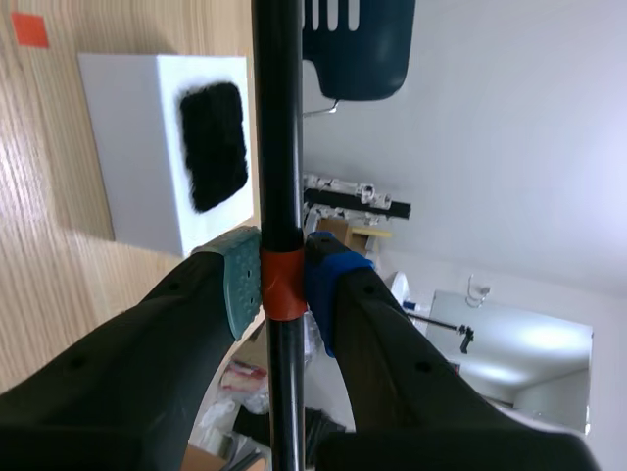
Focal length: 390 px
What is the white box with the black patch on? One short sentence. The white box is on a light wooden surface.
What's the distance to the surface at (427, 145) from the camera position? 1.76 m from the camera.
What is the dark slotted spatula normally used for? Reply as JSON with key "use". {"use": "flipping and lifting food while cooking"}
Tell me which of the surface at (480, 120) and the surface at (565, 34) sits nearer to the lens. It looks like the surface at (565, 34) is nearer.
How far is the surface at (437, 329) from where the picture was taken? I'd say 2.45 m.
How far off is the rod at (277, 118) from whoever took this picture? 0.11 m or so.
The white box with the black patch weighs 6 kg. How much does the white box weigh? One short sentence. The white box weighs 6 kg.
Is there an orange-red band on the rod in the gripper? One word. Yes
